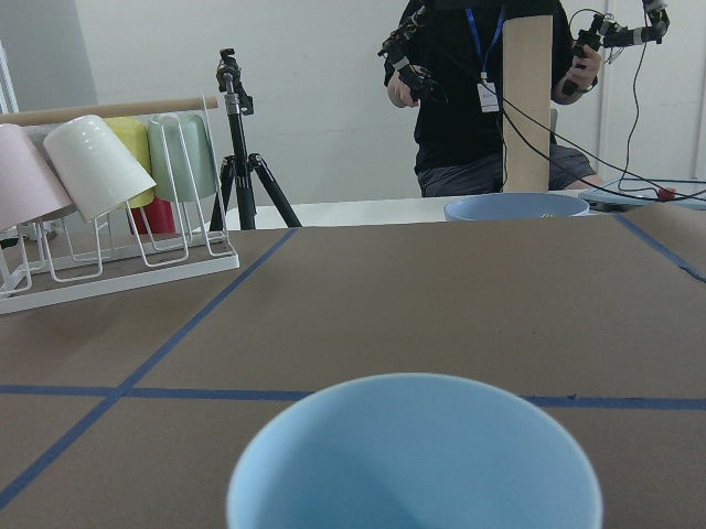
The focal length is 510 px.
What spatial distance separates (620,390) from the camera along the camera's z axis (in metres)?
0.278

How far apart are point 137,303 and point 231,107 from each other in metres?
0.461

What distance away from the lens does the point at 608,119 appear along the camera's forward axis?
7.501 feet

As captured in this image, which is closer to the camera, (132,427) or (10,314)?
(132,427)

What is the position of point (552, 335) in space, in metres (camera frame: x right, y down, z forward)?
(0.133, 0.046, 0.344)

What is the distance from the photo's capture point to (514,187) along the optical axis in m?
1.198

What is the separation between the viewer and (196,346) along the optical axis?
1.223ft

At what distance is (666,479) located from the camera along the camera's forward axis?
21.4cm

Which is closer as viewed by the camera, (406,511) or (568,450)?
(568,450)

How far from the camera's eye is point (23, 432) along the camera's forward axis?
0.287 meters

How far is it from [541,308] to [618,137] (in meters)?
2.273

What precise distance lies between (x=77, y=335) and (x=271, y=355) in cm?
17.6

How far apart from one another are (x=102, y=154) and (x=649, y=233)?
54.9 centimetres

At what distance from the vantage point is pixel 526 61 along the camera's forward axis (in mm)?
1112

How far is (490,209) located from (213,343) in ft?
1.819

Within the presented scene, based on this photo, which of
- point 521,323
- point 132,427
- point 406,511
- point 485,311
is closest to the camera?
point 406,511

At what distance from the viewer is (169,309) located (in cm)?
44.8

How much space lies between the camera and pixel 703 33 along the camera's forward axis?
212.6cm

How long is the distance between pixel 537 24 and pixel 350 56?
1396mm

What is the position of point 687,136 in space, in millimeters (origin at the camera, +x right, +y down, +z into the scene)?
(1480, -582, 2262)

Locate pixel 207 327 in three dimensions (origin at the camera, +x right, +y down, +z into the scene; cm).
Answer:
(-11.4, 4.8, 40.3)

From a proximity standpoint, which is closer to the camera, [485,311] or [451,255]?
[485,311]

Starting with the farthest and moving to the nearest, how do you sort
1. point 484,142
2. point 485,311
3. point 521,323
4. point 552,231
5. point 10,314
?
point 484,142
point 552,231
point 10,314
point 485,311
point 521,323
